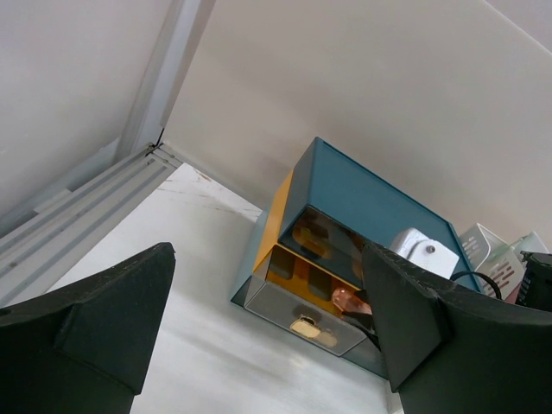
**Distance of the spot at pixel [158, 263] from the lens? Measure in m.**
0.129

**Distance of the spot at pixel [70, 189] from the lens? Measure in m.**
0.691

**Distance of the spot at pixel [95, 365] from the lens? Measure in m.**
0.085

**Distance of the spot at pixel [453, 205] from the lens? Measure in m.**
0.718

**Distance of the spot at pixel [333, 88] from the lens? Measure in m.**
0.649

**Distance of the spot at pixel [491, 376] from the lens? Measure in m.**
0.060

